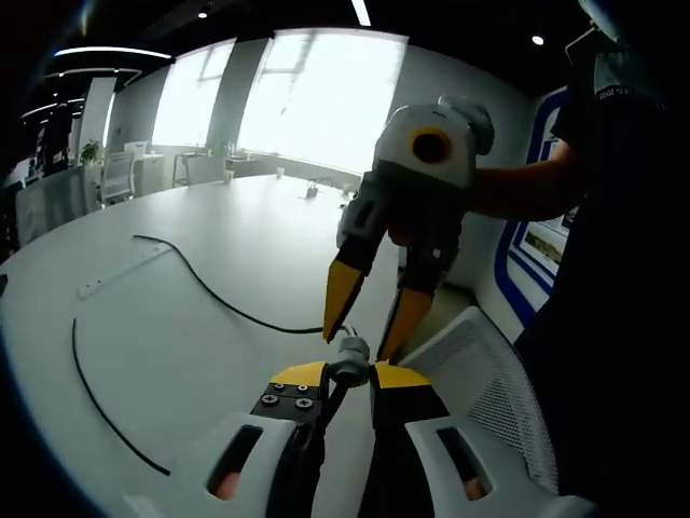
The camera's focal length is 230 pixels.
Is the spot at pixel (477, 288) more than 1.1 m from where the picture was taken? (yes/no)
Yes
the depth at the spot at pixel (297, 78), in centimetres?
211.9 cm
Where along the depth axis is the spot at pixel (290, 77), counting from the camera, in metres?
2.128 m
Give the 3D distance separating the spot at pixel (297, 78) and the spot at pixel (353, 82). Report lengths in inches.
29.4 in
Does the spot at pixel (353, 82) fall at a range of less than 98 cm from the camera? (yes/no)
No
